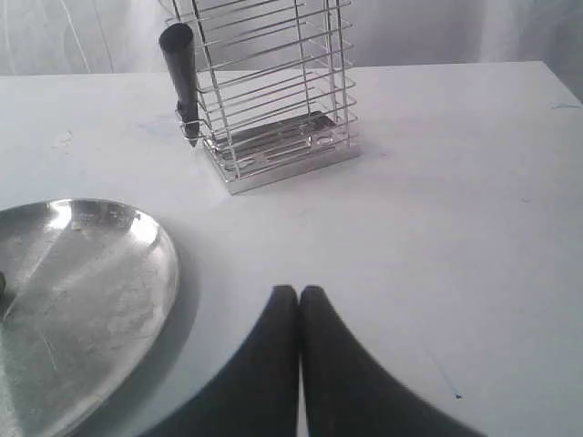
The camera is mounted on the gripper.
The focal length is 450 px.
the spot at pixel [478, 99] distance from viewpoint = 59.8 cm
holder position in the image = [272, 99]
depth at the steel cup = steel cup not found
the spot at pixel [289, 388] camera depth = 8.1 cm
plate (x, y) = [137, 272]
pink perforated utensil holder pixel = not in this picture
